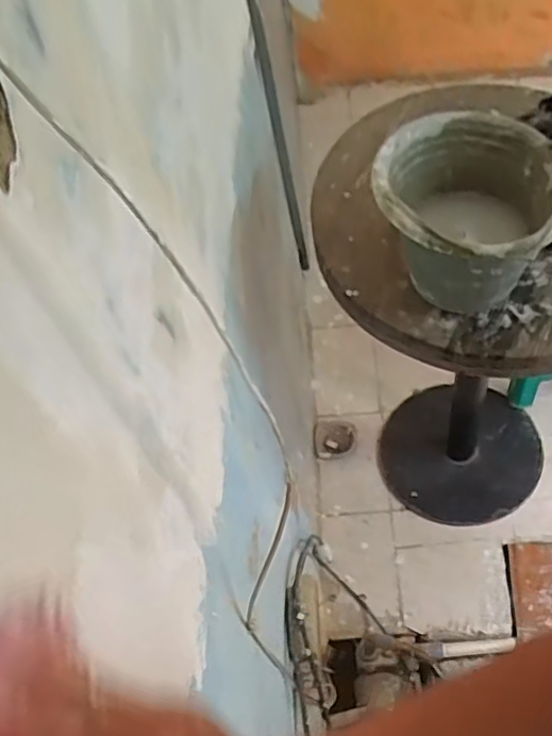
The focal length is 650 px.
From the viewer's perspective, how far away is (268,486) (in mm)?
951

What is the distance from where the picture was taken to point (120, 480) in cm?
50.1

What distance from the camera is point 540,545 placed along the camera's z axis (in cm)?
145.5

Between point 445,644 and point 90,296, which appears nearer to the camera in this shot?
point 90,296

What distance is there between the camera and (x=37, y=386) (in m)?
0.412

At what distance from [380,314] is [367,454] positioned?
0.803 metres

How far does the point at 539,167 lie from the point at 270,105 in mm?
919

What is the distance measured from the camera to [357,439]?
1.754 metres

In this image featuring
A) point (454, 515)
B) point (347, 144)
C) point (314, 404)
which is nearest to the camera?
point (347, 144)

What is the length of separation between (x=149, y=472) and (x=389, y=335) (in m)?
0.523

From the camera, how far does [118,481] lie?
0.500m

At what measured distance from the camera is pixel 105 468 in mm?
480

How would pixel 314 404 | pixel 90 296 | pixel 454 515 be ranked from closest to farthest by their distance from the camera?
pixel 90 296 → pixel 454 515 → pixel 314 404

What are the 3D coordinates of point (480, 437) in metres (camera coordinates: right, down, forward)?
(0.539, 0.183, 1.662)

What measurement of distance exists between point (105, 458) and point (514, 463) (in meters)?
1.340

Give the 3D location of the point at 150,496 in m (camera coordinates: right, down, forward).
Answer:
(-0.097, 0.110, 0.552)

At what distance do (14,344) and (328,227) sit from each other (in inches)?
31.84

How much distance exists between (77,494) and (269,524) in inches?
21.32

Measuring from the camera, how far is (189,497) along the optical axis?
2.156 ft

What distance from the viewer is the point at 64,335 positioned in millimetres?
459

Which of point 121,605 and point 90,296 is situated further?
point 90,296

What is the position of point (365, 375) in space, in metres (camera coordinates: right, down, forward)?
(0.268, 0.038, 1.929)
